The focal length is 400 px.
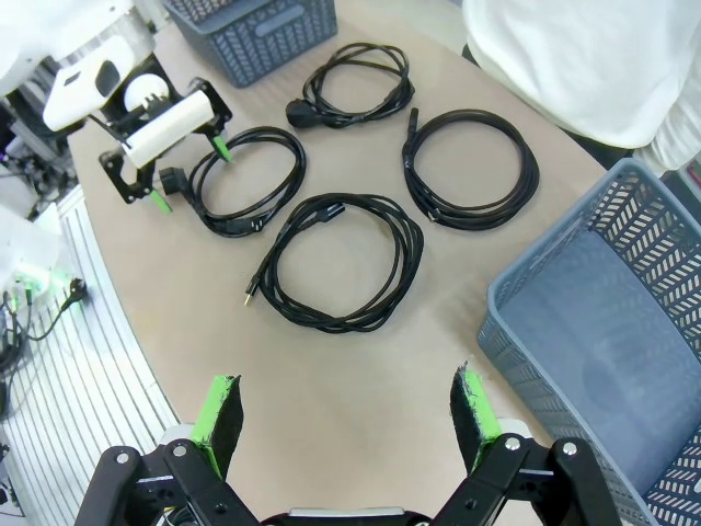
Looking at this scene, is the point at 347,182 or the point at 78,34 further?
the point at 347,182

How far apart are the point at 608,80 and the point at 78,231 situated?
96.1 cm

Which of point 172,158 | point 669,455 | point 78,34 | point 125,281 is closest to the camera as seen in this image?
point 78,34

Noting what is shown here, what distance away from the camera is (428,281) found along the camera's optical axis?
16.41 inches

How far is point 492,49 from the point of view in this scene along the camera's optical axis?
467mm

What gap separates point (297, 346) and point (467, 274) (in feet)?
0.645

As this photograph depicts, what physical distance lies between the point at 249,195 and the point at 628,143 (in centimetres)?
50.6

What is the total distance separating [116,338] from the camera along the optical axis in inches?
23.95

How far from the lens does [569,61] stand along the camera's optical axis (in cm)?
39.0

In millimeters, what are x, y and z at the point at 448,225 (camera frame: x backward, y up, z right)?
(-430, 52, 110)

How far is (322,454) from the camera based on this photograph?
1.213 ft

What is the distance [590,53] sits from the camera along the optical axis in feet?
1.174

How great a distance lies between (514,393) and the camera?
362 millimetres

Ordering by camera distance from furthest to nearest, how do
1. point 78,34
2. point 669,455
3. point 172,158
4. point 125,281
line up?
point 172,158
point 125,281
point 669,455
point 78,34

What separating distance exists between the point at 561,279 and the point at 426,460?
23.8 centimetres

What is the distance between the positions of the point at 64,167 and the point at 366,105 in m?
2.103

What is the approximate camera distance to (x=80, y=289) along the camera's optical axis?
0.622m

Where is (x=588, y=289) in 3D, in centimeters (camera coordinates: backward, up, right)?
(-38.2, -1.9, 26.3)

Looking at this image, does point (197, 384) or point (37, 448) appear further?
point (37, 448)

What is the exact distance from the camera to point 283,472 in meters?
0.368

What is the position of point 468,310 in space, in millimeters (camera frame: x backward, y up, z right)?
(-400, -40, 124)

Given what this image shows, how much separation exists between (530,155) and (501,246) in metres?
0.131

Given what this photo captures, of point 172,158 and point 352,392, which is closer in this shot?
point 352,392
